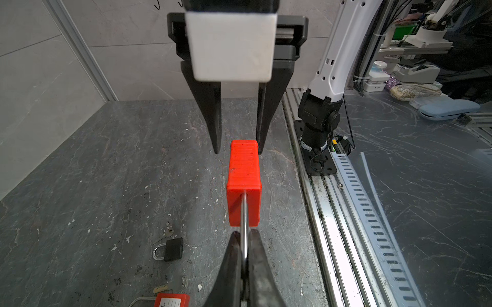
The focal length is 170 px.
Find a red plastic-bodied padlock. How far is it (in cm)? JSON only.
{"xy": [243, 180], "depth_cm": 9.8}
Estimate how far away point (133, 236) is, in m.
0.338
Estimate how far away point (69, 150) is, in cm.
51.4
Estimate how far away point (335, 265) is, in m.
0.294
